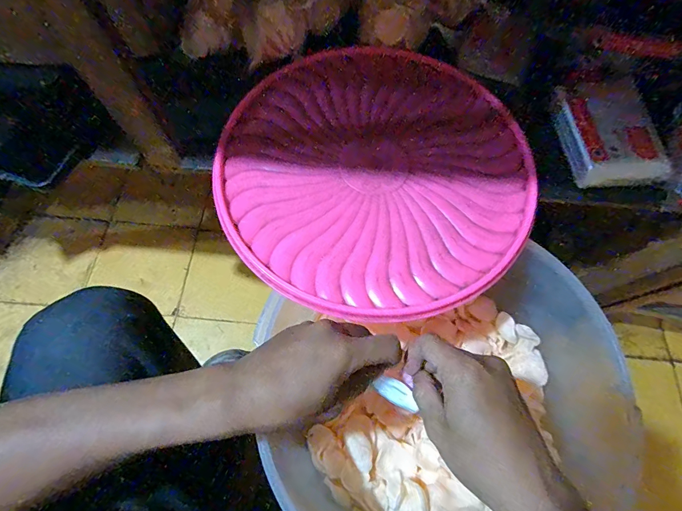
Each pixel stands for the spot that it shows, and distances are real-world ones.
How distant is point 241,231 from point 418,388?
0.21 meters

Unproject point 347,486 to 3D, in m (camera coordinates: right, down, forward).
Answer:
(0.007, 0.257, 0.393)

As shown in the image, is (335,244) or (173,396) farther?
(335,244)

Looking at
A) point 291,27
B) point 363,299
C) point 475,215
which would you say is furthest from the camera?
point 291,27

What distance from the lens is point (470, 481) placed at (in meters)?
0.22

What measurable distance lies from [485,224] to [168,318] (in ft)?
2.03

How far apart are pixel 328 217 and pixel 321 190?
0.03 m

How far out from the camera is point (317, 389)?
0.24 meters

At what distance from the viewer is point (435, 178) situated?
377 mm

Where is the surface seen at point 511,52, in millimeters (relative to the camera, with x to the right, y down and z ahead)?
(213, -255, 443)

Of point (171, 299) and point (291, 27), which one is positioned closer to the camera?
point (291, 27)

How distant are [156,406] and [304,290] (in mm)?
145

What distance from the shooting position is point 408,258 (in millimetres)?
340

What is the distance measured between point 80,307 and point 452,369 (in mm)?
321

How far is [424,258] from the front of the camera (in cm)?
33.9

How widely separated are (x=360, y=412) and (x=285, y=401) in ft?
0.75

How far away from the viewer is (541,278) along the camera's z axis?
426 millimetres

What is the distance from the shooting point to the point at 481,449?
0.22 meters

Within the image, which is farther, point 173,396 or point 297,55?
point 297,55

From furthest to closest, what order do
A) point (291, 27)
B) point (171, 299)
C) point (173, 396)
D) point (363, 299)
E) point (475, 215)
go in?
point (171, 299)
point (291, 27)
point (475, 215)
point (363, 299)
point (173, 396)

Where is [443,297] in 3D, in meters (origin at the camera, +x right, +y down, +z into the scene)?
(0.092, 0.039, 0.320)

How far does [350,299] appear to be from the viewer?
32.2 centimetres

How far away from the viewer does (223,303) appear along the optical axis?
0.73m
